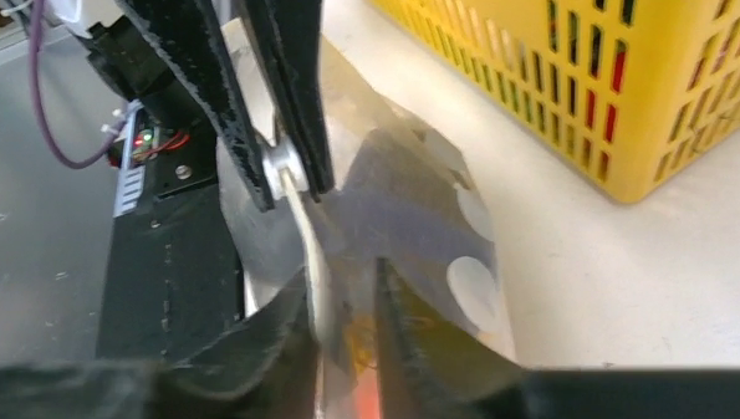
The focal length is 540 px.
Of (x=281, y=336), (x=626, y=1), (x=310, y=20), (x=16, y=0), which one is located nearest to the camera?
(x=281, y=336)

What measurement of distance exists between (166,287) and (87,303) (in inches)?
3.32

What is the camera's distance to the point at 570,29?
275mm

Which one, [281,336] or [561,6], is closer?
[281,336]

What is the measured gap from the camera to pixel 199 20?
0.345 ft

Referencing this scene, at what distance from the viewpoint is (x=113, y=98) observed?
622mm

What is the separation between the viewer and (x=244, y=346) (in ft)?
0.283

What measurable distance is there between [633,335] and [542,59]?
0.572 feet

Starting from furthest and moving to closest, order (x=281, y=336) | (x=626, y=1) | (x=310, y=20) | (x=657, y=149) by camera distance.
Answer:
(x=657, y=149) → (x=626, y=1) → (x=310, y=20) → (x=281, y=336)

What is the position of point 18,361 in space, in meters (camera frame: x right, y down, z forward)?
(-0.305, 0.131, 0.451)

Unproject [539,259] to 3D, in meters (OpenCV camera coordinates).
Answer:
(0.115, 0.034, 0.369)

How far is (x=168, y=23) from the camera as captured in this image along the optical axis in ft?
0.339

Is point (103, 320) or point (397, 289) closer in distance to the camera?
point (397, 289)

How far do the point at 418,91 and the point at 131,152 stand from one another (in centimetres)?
30.2

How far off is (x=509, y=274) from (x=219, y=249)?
0.236 meters

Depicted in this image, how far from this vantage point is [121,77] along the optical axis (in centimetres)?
49.1

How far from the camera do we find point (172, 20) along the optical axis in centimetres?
10.3

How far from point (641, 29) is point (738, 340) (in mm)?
197

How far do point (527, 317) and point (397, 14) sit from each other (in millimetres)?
302

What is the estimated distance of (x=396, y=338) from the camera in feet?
0.312

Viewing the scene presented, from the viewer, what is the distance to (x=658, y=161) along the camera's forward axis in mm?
316

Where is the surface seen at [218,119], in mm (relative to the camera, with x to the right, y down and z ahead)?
(-36, -21, 124)
